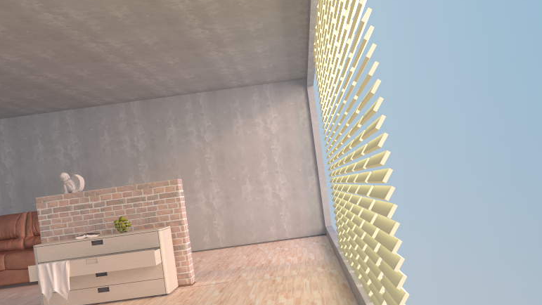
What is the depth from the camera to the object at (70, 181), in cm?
621.8
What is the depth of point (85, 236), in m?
5.826
